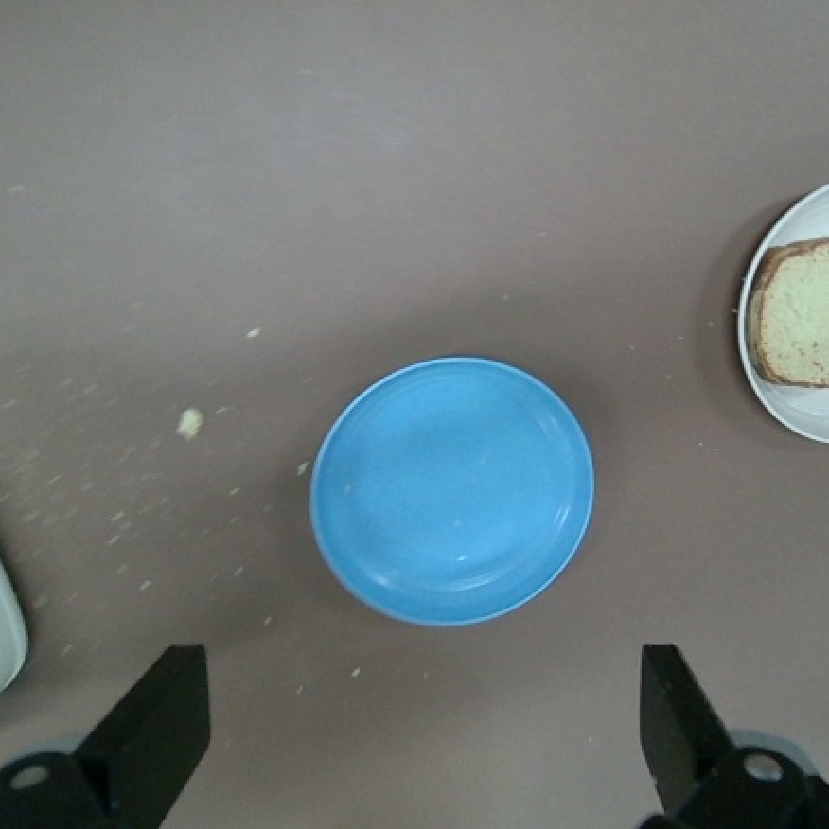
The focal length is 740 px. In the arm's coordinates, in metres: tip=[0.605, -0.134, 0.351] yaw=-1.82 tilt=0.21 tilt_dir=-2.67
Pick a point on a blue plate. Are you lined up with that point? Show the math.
Blue plate: at (453, 477)
Where the gripper would land: (387, 351)
Gap right in the picture: about 0.042 m
Gap up in the picture: about -0.093 m
Picture right, in the arm's axes = (cos(yaw), sin(yaw)) = (cos(-1.82), sin(-1.82)) = (-0.247, -0.969)
Picture up, in the arm's axes = (-sin(yaw), cos(yaw)) = (0.969, -0.247)
Move = gap right * picture right + gap up * picture up = 0.042 * (-0.247, -0.969) + (-0.093) * (0.969, -0.247) = (-0.100, -0.018) m
New position = tip + move = (0.605, -0.134) + (-0.100, -0.018) = (0.505, -0.152) m
Distance to move = sqrt((-0.100)^2 + (-0.018)^2) = 0.102 m
Lined up (within 0.02 m)? 0.102 >= 0.02, so no
